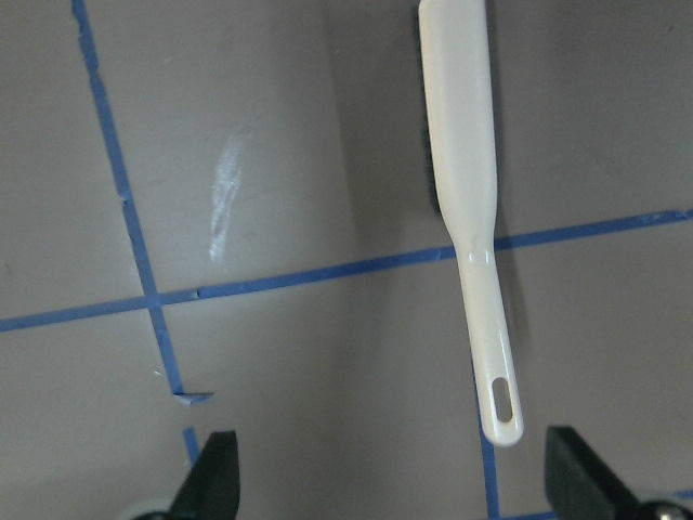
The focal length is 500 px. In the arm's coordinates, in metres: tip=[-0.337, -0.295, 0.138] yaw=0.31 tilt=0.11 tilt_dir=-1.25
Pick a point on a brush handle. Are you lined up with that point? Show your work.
Brush handle: pixel (453, 24)
Where the gripper would land: (368, 298)
Error right in the image ≈ 0.043 m
Error up in the image ≈ 0.154 m
Image right, in the arm's axes = (cos(yaw), sin(yaw)) = (cos(0.31), sin(0.31)) = (0.952, 0.305)
Image up, in the arm's axes = (-sin(yaw), cos(yaw)) = (-0.305, 0.952)
Move = error right × image right + error up × image up = 0.043 × (0.952, 0.305) + 0.154 × (-0.305, 0.952) = (-0.006, 0.160) m
New position = tip + move = (-0.337, -0.295) + (-0.006, 0.160) = (-0.343, -0.135) m
Distance to move = √((-0.006)² + 0.160²) = 0.160 m
Lined up (within 0.02 m)? 0.160 ≥ 0.02, so no
